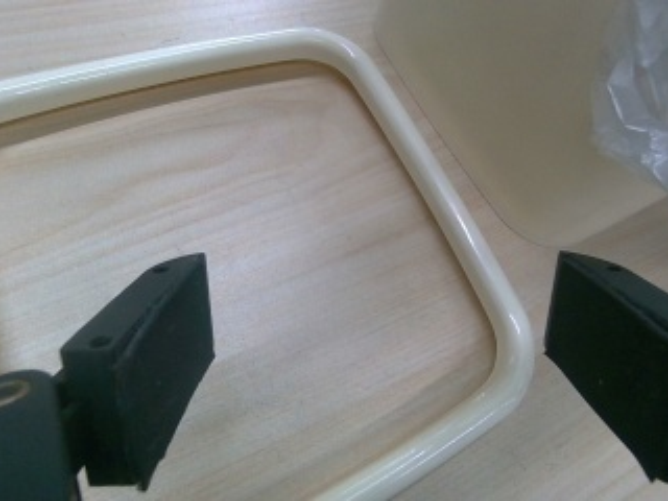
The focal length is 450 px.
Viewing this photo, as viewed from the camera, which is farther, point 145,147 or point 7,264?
point 145,147

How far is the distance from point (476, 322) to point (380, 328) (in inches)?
1.41

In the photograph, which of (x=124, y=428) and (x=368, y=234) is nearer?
(x=124, y=428)

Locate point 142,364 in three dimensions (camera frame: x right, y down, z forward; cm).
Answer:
(-2.9, 1.7, 6.9)

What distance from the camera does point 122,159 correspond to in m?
0.157

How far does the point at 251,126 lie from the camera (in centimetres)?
17.3

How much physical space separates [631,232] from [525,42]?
100mm

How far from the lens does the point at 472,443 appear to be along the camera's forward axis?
0.143 meters

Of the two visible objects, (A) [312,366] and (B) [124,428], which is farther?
(A) [312,366]

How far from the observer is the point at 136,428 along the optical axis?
0.066m

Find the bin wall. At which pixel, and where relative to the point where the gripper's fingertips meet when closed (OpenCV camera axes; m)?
[508,115], offset (0.053, -0.056, 0.049)

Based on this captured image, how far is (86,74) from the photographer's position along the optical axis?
156 mm

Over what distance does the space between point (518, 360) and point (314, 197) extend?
0.292 feet

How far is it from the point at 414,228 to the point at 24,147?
13.8 centimetres

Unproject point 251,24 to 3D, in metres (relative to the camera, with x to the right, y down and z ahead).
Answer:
(-0.035, -0.097, 0.194)

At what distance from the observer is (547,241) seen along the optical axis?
0.178 meters

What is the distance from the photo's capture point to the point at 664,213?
201 millimetres

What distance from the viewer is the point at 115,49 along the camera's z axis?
17.4cm
